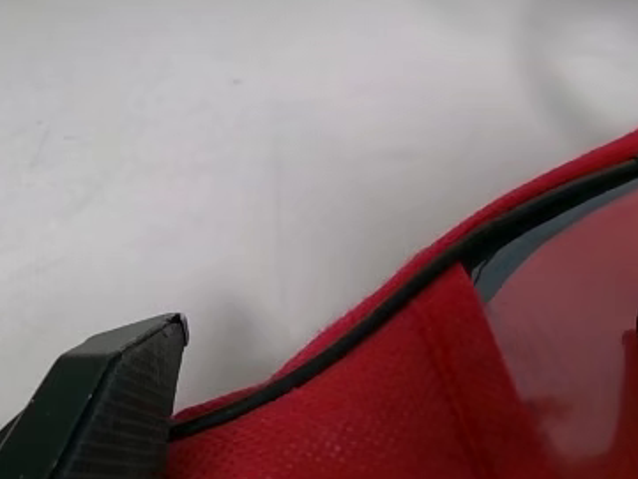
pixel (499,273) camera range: 11 centimetres
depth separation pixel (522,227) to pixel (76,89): 5 centimetres
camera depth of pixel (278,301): 13 centimetres
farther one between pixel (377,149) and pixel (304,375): pixel (377,149)
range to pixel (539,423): 9 centimetres
